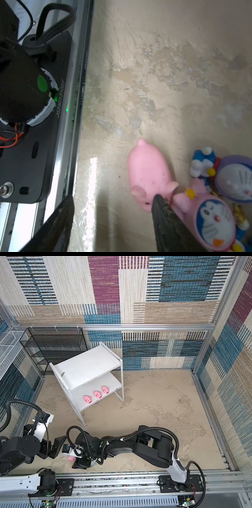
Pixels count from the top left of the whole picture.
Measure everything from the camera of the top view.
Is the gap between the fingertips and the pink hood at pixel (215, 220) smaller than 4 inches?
yes

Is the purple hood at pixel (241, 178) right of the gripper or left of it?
right

